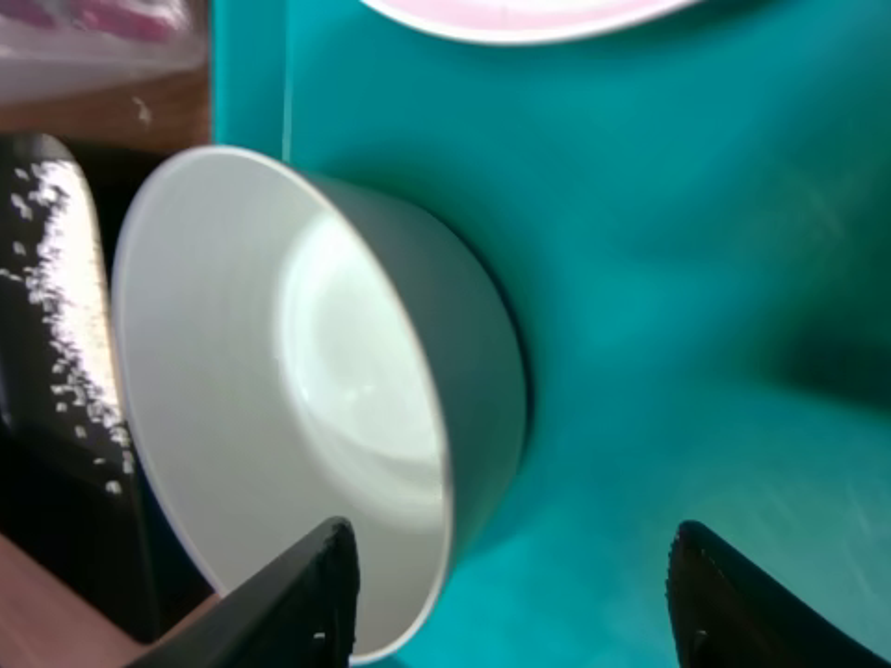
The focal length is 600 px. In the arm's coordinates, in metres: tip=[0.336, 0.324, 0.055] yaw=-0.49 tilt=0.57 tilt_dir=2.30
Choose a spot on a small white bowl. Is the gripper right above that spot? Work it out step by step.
Small white bowl: at (320, 353)
Where the gripper would land: (637, 430)
Gap right in the image ~ -0.100 m
Gap up in the image ~ 0.005 m
Image right, in the arm's axes = (cos(yaw), sin(yaw)) = (cos(-0.49), sin(-0.49)) = (0.882, -0.471)
Image up, in the arm's axes = (-sin(yaw), cos(yaw)) = (0.471, 0.882)
Move = gap right * image right + gap up * image up = -0.100 * (0.882, -0.471) + 0.005 * (0.471, 0.882) = (-0.086, 0.052) m
Target = tip + move = (0.336, 0.324) + (-0.086, 0.052) = (0.250, 0.376) m
Distance to move = sqrt((-0.086)**2 + 0.052**2) = 0.100 m
Lined up (within 0.02 m)? 0.100 >= 0.02, so no
